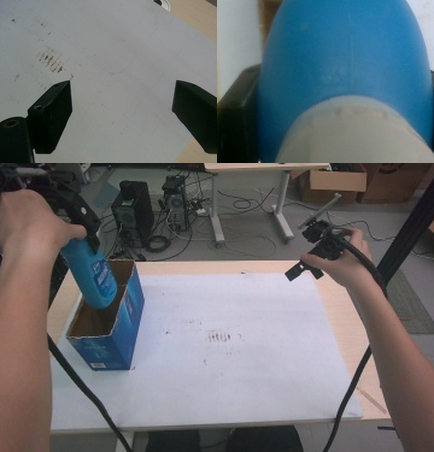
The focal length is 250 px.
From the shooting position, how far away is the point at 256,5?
41.0 cm

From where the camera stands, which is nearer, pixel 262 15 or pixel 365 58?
pixel 365 58

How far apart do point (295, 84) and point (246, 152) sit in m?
0.026

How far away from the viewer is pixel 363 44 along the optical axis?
74 millimetres

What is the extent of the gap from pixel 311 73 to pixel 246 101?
0.022 m

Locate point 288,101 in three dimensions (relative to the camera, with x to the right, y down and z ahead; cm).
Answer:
(-1.1, 0.6, 7.3)

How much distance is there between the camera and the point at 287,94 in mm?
74

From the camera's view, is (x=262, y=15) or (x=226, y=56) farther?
(x=226, y=56)

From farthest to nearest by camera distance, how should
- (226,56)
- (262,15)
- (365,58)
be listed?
(226,56)
(262,15)
(365,58)

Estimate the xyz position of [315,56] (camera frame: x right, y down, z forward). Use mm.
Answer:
(-3, -7, 73)

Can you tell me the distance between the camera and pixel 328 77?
0.233 ft

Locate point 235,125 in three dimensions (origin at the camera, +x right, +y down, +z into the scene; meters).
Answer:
(-0.027, 0.013, 0.073)

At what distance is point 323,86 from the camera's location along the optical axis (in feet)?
0.232

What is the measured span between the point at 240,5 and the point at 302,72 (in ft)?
1.263

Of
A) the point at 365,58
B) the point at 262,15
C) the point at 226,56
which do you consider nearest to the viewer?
the point at 365,58

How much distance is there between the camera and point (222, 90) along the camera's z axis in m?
0.448

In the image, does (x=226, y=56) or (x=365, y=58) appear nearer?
(x=365, y=58)

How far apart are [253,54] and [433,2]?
310mm

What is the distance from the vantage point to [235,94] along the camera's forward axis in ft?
0.254

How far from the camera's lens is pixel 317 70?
0.072 metres

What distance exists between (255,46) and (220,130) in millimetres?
372

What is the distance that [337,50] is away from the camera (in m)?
0.073
